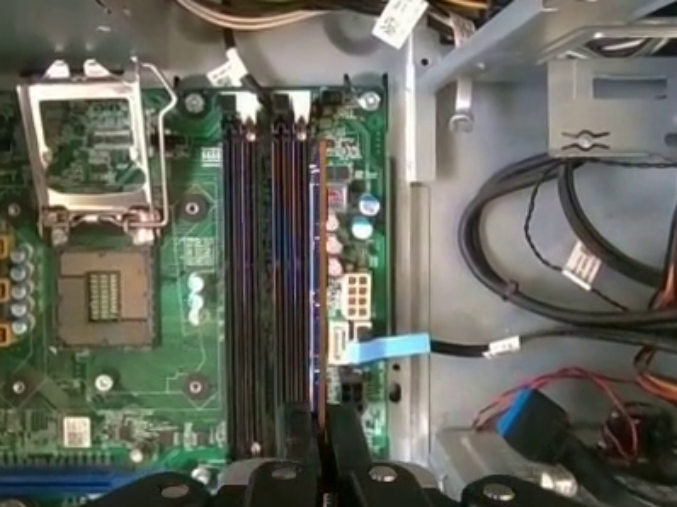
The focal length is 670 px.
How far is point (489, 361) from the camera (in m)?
0.295
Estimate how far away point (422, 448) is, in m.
0.297
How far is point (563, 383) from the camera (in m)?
0.294
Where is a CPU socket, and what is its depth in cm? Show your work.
Position in the image: (94, 295)
Edges: (106, 250), (106, 346)
Size in the image = 346 - 250 = 96 px
Real size ~ 4.0 cm
Depth = focal length * real size / size in the image = 670 * 4.0 / 96 = 27.9 cm
